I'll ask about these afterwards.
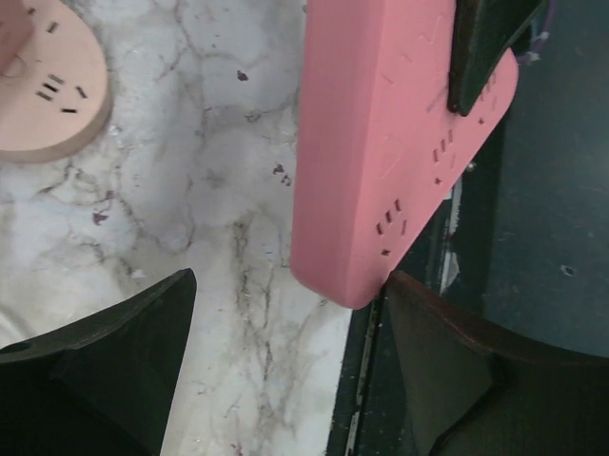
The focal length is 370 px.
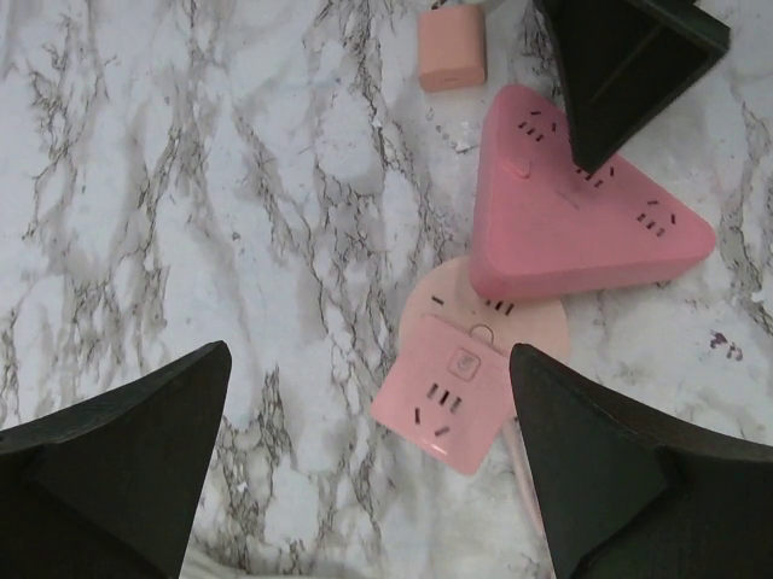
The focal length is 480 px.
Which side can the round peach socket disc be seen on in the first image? Left
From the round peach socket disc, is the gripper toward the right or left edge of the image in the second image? Left
